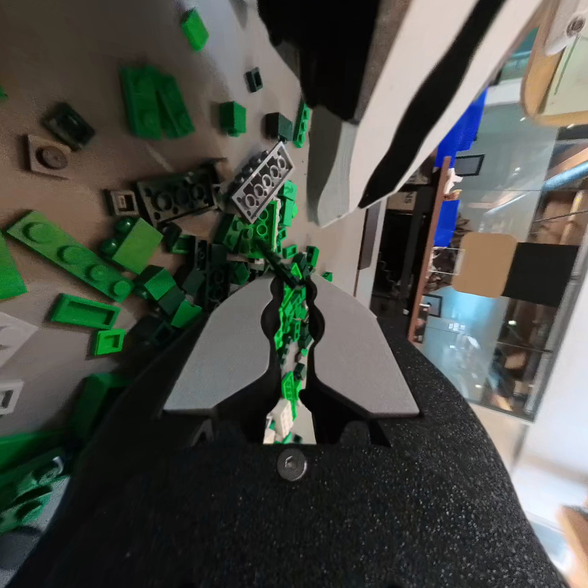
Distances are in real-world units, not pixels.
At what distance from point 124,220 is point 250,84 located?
0.093 metres

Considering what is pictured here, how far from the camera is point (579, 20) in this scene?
0.676ft

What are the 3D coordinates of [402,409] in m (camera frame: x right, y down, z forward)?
(0.028, 0.030, 0.064)

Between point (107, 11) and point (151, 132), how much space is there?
29mm

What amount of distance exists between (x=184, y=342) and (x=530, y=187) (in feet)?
13.396

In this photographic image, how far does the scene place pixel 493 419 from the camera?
3.364 m

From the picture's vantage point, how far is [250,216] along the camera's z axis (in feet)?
0.413

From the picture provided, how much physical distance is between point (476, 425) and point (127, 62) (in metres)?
0.139

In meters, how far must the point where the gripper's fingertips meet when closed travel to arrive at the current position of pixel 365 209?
0.274

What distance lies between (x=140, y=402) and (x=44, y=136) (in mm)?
71

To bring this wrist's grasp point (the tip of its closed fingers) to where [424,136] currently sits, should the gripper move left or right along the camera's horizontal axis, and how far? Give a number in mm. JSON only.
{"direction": "right", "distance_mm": 50}

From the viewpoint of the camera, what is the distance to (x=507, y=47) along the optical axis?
84 mm

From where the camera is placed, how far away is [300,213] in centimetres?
19.1

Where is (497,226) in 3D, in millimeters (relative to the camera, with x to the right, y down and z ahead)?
(2500, -826, 3030)

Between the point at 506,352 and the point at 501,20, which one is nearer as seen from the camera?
the point at 501,20

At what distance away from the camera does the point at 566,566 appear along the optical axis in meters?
3.145

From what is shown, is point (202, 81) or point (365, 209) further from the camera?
point (365, 209)

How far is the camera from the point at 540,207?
9.914 feet

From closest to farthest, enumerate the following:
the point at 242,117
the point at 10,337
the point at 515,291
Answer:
the point at 10,337 < the point at 242,117 < the point at 515,291

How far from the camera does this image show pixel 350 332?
88 mm

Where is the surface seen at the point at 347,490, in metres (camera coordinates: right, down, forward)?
(0.010, 0.037, 0.046)

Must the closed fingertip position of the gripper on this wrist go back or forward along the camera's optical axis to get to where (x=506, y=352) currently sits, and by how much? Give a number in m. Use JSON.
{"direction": "forward", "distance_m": 3.087}

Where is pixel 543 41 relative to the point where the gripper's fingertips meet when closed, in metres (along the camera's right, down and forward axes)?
(0.230, -0.223, 0.084)

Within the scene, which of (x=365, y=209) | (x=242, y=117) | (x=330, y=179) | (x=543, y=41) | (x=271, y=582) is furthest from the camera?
(x=365, y=209)

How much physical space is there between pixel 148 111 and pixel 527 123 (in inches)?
164.35

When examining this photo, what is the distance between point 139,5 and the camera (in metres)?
0.074
